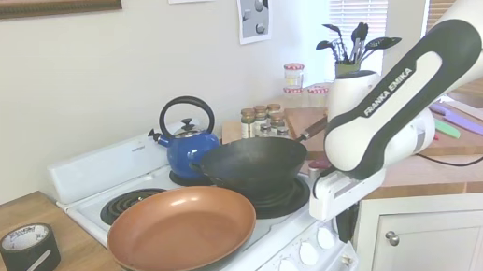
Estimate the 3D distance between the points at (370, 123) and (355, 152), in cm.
4.7
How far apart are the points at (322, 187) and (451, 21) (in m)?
0.33
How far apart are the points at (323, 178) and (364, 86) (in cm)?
17.1
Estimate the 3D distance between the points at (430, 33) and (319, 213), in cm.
35.5
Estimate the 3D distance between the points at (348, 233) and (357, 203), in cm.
6.5
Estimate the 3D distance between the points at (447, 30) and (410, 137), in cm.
17.9
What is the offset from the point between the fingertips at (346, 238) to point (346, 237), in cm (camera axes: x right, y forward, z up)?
-0.5, -1.6, 0.6
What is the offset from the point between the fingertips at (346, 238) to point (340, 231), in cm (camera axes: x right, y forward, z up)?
-1.5, -1.1, 1.8
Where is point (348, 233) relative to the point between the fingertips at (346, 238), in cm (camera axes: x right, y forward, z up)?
-0.5, -2.4, 1.7
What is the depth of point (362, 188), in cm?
71.4
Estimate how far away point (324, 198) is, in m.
0.65
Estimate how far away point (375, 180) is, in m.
0.73
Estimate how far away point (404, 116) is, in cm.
45.0
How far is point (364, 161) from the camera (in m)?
0.51
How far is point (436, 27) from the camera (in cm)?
40.9
